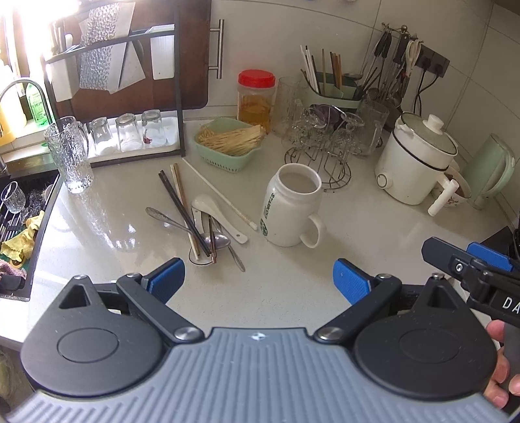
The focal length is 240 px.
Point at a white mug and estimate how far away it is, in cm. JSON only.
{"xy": [292, 208], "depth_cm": 35.9}
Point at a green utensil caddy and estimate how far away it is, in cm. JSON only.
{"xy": [335, 94], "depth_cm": 60.2}
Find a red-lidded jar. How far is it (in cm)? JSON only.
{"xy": [255, 98], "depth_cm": 56.8}
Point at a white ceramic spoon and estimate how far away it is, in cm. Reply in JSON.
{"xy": [211, 211], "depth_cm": 44.5}
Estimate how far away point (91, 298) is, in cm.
6.9
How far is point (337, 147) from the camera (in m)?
0.571
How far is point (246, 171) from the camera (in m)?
0.551
